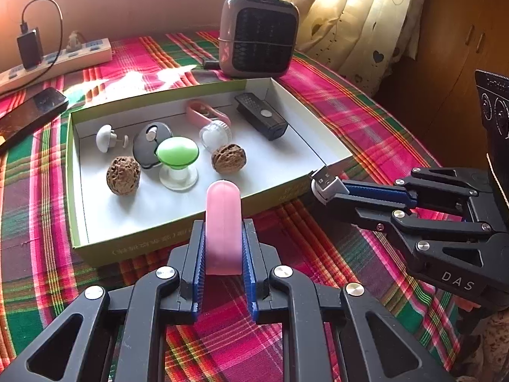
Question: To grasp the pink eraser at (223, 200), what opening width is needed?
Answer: 0.017 m

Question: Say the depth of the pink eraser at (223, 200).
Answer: 0.116 m

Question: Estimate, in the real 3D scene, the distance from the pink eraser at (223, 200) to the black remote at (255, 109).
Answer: 0.158 m

